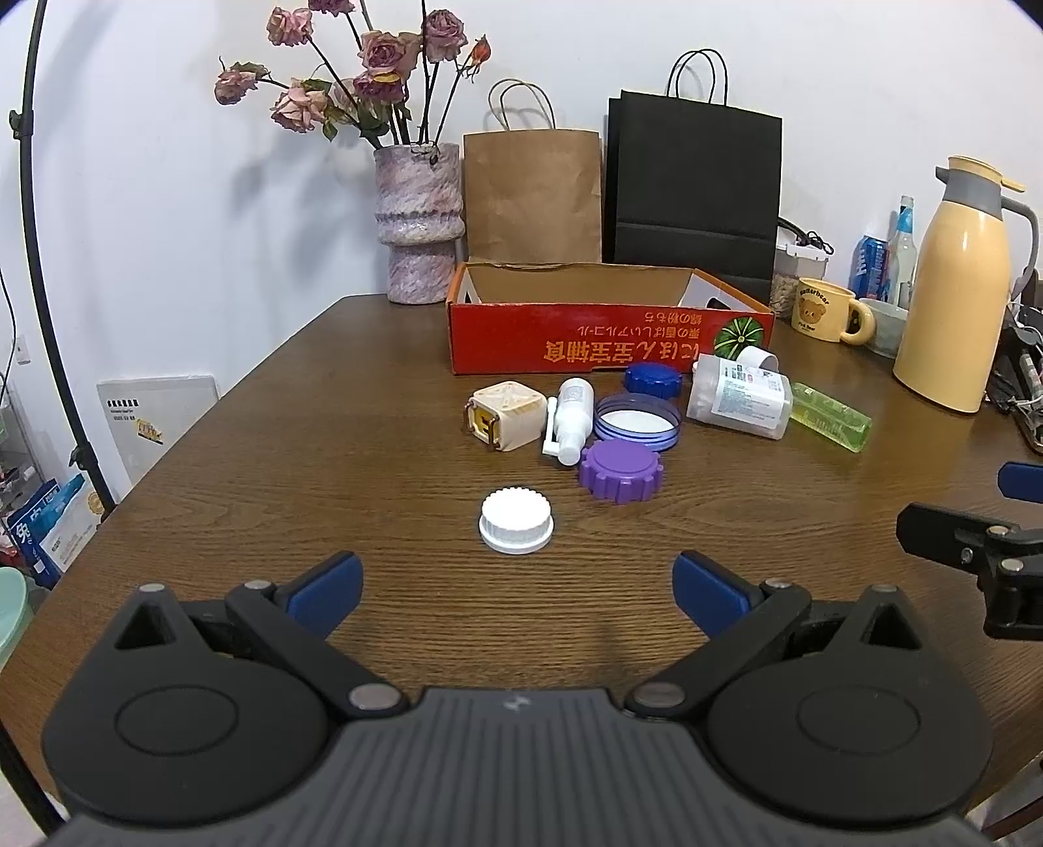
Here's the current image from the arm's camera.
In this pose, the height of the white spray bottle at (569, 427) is 2.9 centimeters.
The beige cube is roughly 6.1 centimeters across.
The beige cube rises 3.4 centimeters from the tabletop.
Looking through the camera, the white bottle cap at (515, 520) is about 25.8 centimeters away.
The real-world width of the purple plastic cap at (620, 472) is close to 5.4 centimeters.
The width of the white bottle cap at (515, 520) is 4.0 centimeters.
